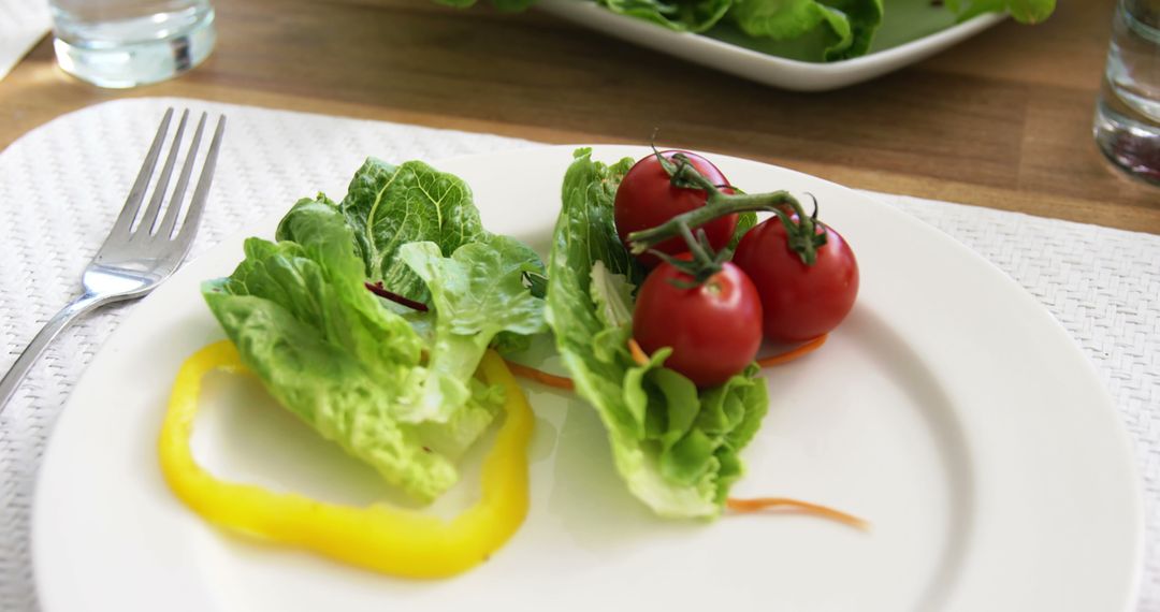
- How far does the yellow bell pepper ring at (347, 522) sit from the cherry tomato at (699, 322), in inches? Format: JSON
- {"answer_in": 3.6}
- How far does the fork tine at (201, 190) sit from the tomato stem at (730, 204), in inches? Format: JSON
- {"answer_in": 7.0}
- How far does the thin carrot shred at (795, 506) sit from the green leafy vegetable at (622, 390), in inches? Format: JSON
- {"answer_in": 1.9}
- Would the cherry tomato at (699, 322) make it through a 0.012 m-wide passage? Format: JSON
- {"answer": false}
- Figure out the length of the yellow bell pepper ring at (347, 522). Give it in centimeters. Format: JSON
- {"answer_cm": 8.0}
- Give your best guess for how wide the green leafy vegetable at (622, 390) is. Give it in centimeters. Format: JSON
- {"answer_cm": 4.2}
